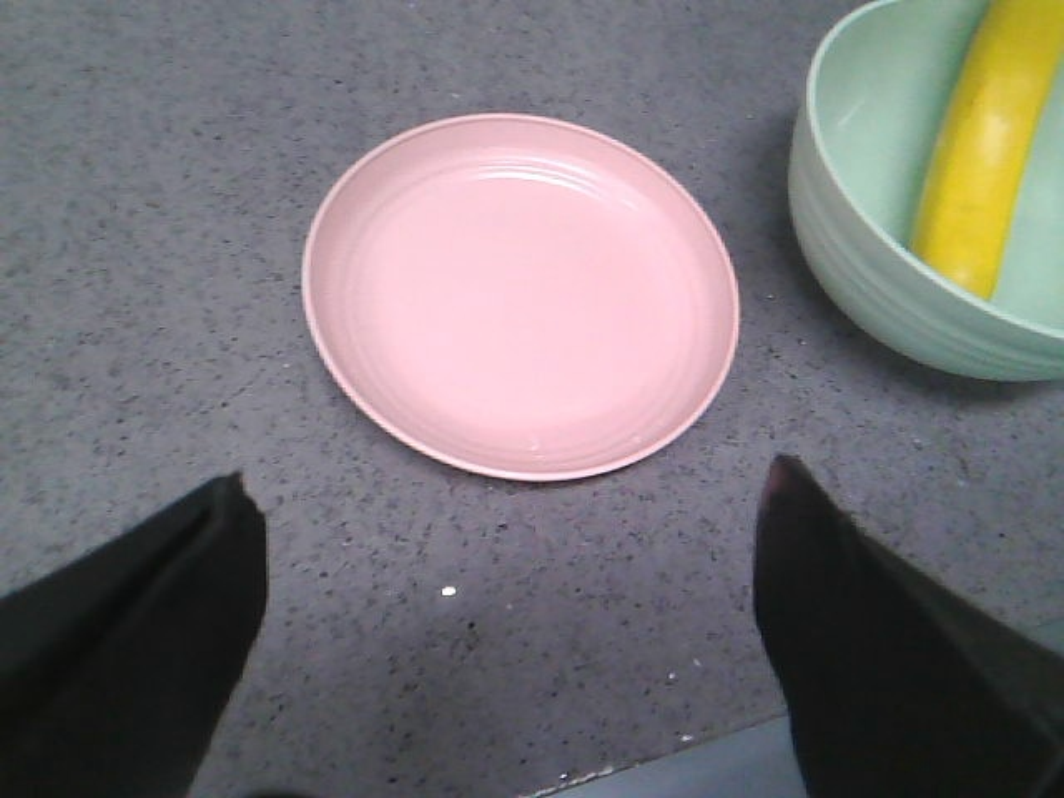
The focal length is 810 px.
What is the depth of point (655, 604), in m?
0.33
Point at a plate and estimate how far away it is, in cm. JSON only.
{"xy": [522, 298], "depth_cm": 38.8}
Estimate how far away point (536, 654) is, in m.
0.31
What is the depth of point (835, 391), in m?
0.39
